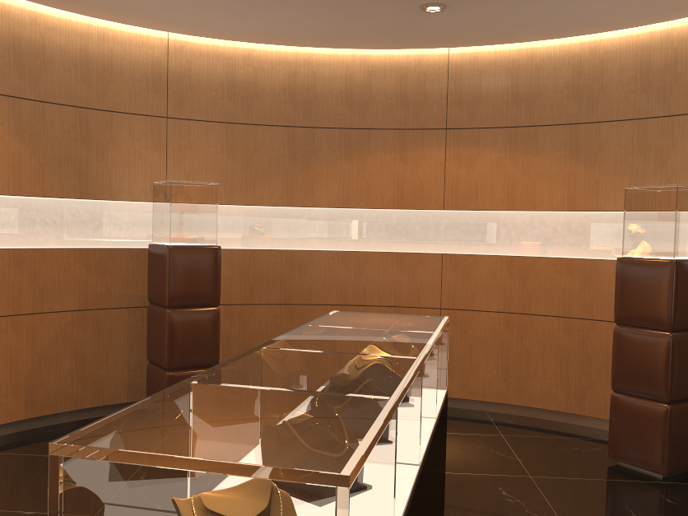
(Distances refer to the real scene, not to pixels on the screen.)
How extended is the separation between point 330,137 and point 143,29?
6.25ft

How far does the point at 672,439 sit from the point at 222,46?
4.82 m

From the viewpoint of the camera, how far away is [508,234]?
664 cm

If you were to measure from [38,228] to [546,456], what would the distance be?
427 cm

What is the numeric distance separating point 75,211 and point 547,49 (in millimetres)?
4253

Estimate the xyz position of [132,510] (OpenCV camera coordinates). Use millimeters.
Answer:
(-400, 479, 1363)

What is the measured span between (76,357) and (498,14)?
14.2 ft

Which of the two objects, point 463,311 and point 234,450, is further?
point 463,311

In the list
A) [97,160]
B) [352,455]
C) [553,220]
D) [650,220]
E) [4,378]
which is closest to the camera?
[352,455]

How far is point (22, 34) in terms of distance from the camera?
18.0ft

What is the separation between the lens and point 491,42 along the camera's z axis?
21.1ft

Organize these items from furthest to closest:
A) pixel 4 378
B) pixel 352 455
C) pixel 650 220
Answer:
pixel 4 378
pixel 650 220
pixel 352 455

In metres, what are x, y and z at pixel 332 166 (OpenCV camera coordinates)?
(-0.11, -0.86, 6.87)

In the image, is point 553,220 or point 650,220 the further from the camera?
point 553,220

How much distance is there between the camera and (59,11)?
18.7 feet

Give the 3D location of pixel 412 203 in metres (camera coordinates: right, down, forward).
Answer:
(0.64, -0.51, 6.86)

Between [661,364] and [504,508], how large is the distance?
1539 millimetres

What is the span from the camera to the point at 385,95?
685 cm

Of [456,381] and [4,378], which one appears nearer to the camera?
[4,378]

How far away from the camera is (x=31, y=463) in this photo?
4.90m

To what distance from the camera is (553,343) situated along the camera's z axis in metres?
6.47

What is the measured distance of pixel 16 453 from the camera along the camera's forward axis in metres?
5.12

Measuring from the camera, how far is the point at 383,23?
5897mm
